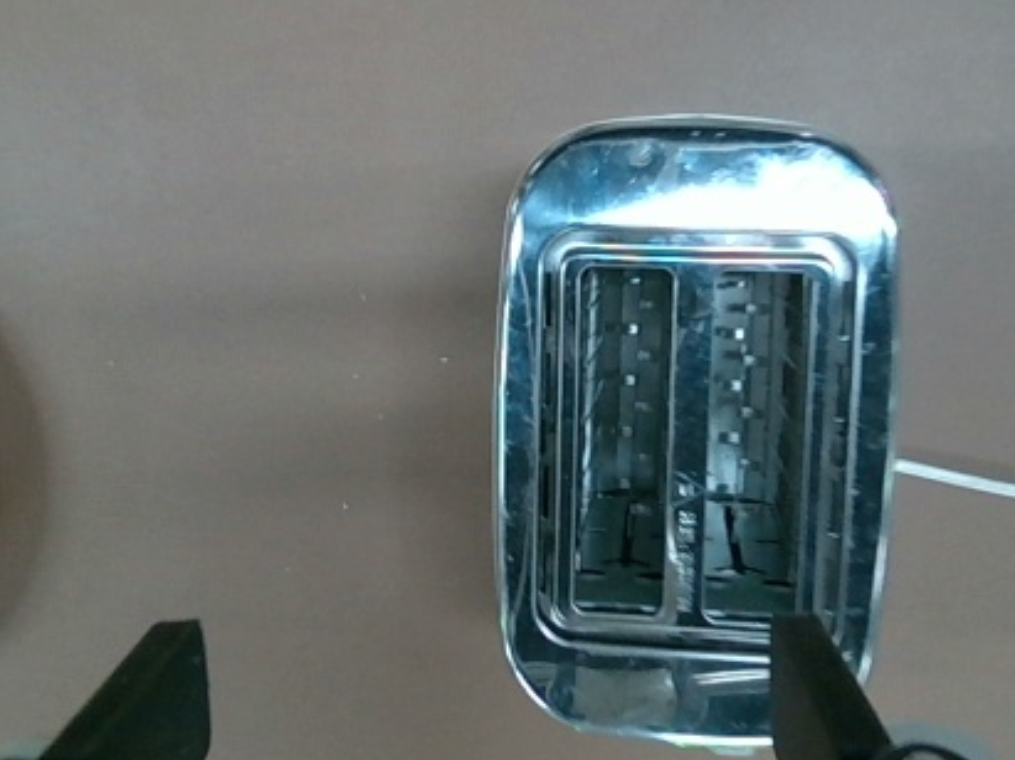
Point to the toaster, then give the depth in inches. (700, 433), 14.5 inches
